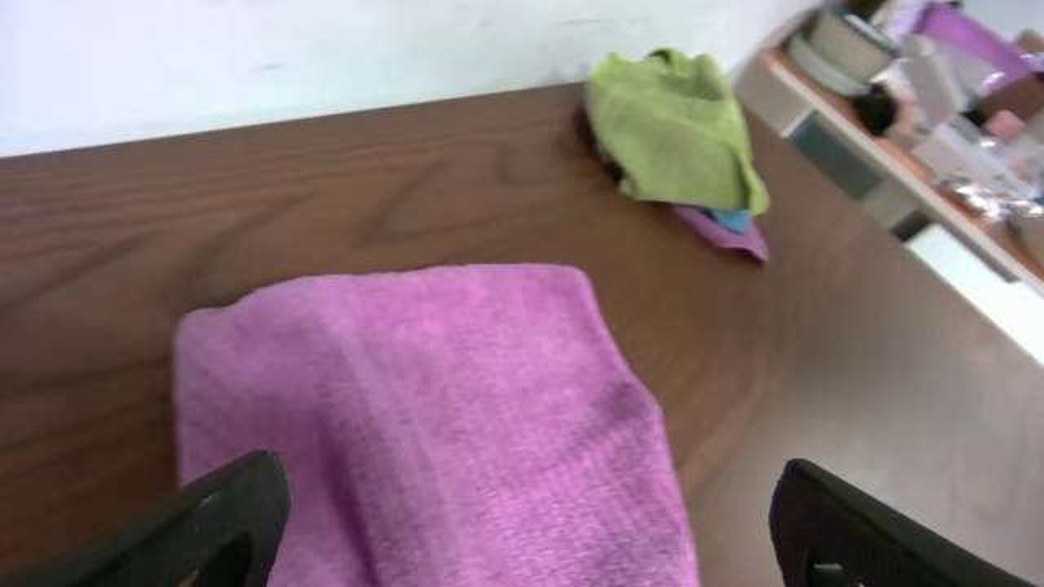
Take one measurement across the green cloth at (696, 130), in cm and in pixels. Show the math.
Actual size ≈ 11.9 cm
Edges: (613, 156), (742, 117)
Apparent size = √((742 - 613)² + (156 - 117)²) = 135 px
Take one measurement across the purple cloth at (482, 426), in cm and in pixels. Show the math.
Actual size ≈ 23.1 cm
Edges: (176, 426), (663, 426)
Apparent size = 663 - 176 = 487 px
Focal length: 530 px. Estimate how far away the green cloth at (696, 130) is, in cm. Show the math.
Depth = focal length · actual size / apparent size = 530 · 11.9 / 135 = 46.7 cm
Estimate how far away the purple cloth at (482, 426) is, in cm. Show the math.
Depth = focal length · actual size / apparent size = 530 · 23.1 / 487 = 25.1 cm
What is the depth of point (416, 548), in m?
0.217
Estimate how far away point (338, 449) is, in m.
0.221
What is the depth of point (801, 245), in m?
0.583
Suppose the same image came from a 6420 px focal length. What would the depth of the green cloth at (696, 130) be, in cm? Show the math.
Depth = focal length · actual size / apparent size = 6420 · 11.9 / 135 = 565.9 cm
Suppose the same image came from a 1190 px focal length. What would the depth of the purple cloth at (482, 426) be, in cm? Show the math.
Depth = focal length · actual size / apparent size = 1190 · 23.1 / 487 = 56.4 cm
